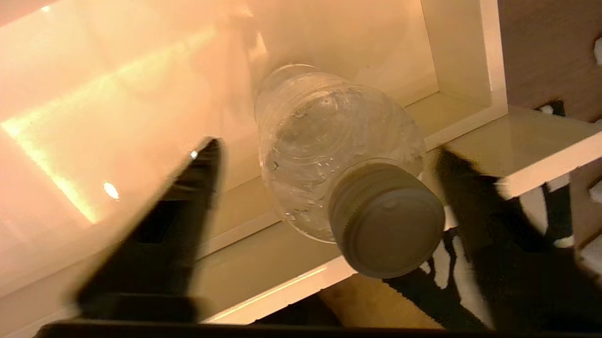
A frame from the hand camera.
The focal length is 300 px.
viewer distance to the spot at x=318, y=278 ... 17.2 centimeters.
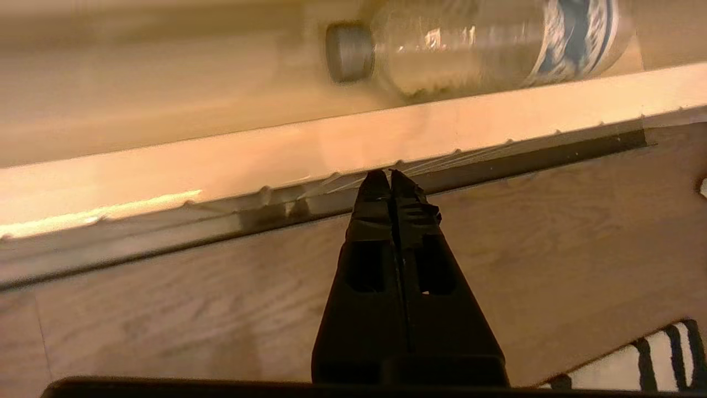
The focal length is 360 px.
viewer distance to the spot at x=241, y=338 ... 49.9 centimeters.
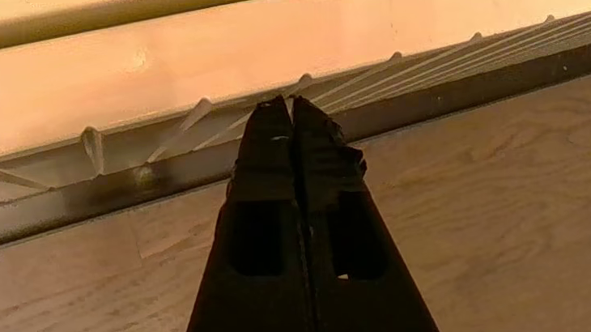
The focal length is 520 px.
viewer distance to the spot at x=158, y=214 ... 51.4 centimeters.
